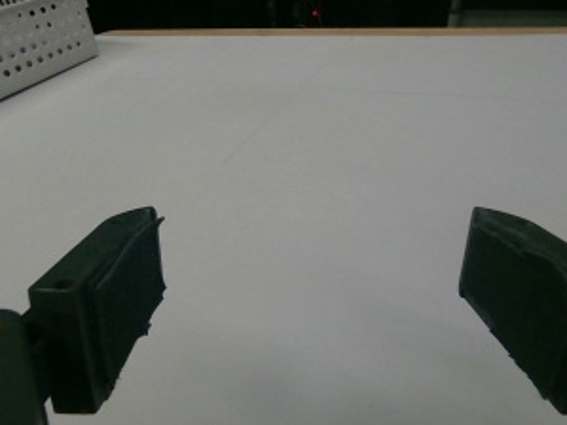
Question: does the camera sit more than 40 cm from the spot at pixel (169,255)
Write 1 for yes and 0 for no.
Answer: 0

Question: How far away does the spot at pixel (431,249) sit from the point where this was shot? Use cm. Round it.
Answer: Approximately 19 cm

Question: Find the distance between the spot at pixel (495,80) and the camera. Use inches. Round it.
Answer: Approximately 13 in

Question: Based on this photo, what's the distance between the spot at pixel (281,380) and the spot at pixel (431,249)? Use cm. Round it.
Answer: Approximately 9 cm

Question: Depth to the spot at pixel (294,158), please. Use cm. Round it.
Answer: Approximately 27 cm

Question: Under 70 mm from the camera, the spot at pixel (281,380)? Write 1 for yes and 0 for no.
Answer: 0

